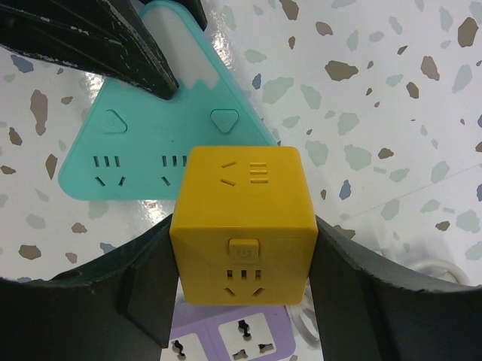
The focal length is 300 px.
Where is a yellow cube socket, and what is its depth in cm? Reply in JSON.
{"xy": [245, 231], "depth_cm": 11.3}
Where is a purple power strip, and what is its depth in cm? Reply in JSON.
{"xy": [199, 320], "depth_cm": 20.4}
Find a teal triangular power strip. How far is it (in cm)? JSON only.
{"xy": [136, 139], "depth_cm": 17.6}
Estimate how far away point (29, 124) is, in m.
0.210
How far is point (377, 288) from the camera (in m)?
0.065
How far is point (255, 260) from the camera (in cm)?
12.0
